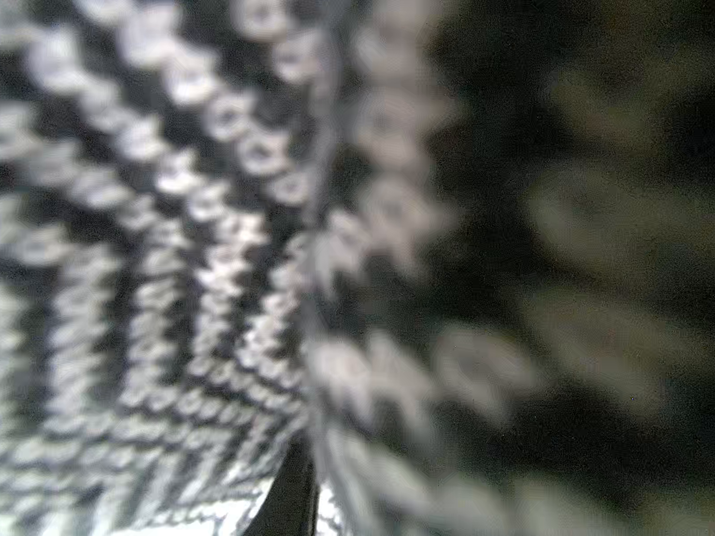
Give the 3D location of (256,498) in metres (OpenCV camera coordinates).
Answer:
(-0.030, 0.063, 0.087)

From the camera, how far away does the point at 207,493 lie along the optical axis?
82 mm

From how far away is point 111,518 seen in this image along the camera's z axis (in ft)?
0.238

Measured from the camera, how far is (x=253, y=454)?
0.267 feet

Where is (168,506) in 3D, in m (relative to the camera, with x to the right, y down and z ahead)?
(-0.051, 0.060, 0.078)

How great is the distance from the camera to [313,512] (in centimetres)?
6.6

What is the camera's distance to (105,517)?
0.235ft

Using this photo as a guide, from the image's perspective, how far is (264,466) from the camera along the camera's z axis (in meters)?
0.085

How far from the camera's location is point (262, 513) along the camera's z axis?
5.8cm

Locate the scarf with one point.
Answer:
(132,231)

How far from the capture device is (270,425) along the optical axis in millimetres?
79
